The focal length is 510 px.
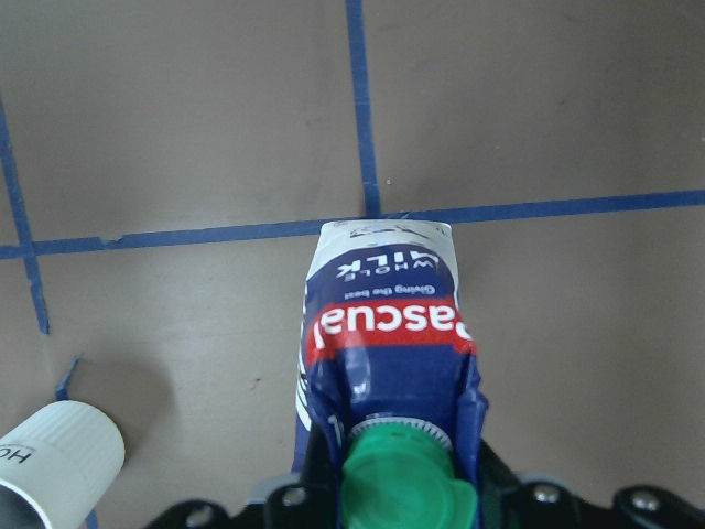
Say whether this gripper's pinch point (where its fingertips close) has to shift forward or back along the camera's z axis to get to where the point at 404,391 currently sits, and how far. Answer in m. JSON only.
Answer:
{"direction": "back", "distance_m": 0.021}

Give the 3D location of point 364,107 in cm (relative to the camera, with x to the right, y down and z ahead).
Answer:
(0.6, -9.9, 32.4)

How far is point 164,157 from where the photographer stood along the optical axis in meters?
0.338

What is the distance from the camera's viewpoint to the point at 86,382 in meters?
0.382

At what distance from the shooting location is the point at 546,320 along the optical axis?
0.350 meters

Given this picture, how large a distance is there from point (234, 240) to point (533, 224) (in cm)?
20.0

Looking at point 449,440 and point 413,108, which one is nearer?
point 449,440

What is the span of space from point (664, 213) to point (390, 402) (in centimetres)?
27.8

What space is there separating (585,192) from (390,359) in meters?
0.243

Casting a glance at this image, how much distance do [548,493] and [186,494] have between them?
361mm

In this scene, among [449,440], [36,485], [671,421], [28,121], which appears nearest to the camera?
[449,440]

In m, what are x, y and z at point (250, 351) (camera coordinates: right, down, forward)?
(-0.075, 0.062, 0.367)

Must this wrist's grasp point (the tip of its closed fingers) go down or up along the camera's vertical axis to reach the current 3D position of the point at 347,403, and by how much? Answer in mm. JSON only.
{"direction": "up", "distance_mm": 19}

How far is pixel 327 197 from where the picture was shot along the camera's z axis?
33.8cm

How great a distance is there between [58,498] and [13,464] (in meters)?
0.034

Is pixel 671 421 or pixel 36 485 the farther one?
pixel 671 421

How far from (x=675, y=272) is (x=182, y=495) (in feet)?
1.291

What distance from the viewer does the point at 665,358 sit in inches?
13.86

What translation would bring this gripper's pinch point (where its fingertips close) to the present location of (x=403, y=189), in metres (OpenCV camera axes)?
(0.020, -0.107, 0.174)

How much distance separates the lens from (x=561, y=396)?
1.189 feet

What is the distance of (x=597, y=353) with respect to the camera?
35.3 centimetres

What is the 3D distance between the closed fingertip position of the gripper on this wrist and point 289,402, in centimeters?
22.8

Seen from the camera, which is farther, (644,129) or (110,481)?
(110,481)

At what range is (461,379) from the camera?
0.466 feet

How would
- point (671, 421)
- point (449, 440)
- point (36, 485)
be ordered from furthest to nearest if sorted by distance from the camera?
point (671, 421) > point (36, 485) > point (449, 440)

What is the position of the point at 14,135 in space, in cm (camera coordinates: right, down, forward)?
(-22.7, -8.6, 34.0)

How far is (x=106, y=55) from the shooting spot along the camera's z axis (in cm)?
32.5
